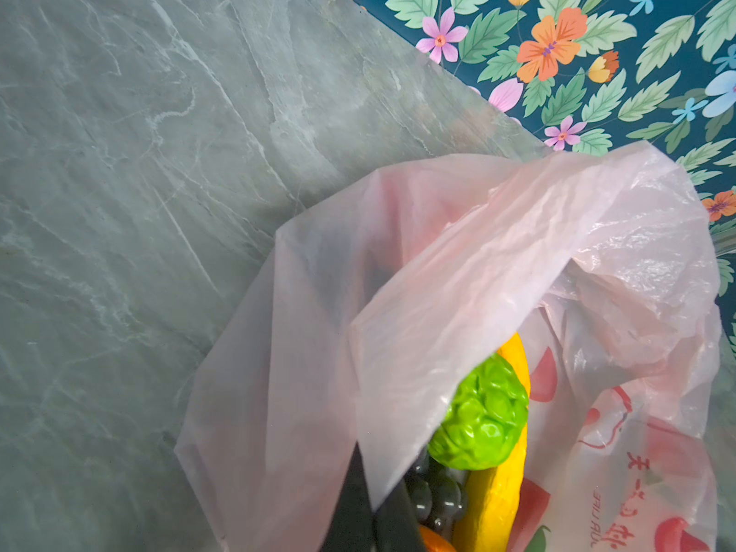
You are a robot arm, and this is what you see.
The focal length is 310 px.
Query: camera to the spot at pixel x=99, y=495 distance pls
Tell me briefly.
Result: About 4.9 inches from the camera.
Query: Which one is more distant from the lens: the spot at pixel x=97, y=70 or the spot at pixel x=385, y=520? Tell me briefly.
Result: The spot at pixel x=97, y=70 is more distant.
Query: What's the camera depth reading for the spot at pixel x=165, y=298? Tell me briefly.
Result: Close to 6.3 inches.
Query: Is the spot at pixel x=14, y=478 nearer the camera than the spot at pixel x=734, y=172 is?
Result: Yes
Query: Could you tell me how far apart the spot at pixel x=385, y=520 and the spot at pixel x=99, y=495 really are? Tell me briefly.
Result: It's about 5.2 inches.
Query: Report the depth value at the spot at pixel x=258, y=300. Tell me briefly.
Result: Roughly 7.1 inches from the viewpoint.
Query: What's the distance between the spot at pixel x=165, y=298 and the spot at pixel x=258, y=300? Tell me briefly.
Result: 1.8 inches or so.
